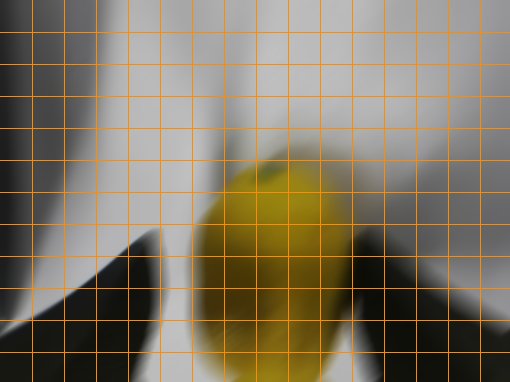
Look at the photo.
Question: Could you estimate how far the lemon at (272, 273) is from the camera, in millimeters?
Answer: roughly 100mm

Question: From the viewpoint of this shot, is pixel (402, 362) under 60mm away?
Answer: no

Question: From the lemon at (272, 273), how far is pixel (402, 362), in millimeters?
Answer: roughly 34mm

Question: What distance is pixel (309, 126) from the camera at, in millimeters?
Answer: roughly 126mm

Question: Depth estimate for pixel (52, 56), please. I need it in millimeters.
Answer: roughly 153mm

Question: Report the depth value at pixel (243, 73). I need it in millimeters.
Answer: roughly 128mm

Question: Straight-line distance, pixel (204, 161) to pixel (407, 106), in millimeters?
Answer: roughly 71mm

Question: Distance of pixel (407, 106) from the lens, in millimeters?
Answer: roughly 114mm

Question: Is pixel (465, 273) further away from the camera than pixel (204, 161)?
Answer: no

